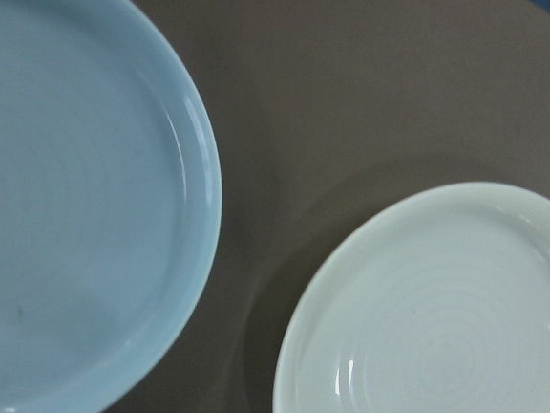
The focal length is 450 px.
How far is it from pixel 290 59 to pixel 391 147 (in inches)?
2.85

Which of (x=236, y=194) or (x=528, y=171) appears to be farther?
(x=528, y=171)

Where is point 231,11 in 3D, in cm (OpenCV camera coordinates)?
(-2.1, -9.5, 22.2)

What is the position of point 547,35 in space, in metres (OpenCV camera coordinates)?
(0.164, -0.103, 0.272)

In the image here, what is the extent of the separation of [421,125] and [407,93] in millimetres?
20

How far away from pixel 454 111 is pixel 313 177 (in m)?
0.093

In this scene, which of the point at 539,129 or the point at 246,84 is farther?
the point at 539,129

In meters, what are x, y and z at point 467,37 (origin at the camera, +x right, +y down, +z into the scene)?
(0.109, -0.096, 0.257)

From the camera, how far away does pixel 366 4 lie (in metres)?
0.240

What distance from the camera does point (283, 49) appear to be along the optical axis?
0.229 m

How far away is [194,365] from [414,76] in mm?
194

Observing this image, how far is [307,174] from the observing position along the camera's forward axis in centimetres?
23.6

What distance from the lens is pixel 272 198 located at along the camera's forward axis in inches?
9.14

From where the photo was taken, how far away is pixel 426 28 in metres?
0.250

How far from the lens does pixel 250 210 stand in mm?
230

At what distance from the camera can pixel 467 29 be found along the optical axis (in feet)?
0.843

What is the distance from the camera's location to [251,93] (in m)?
0.227

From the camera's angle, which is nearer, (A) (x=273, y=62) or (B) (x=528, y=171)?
(A) (x=273, y=62)

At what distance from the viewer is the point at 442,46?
25.3cm

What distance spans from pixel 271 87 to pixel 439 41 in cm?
10.2

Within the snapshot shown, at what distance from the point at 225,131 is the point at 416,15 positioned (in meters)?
0.125
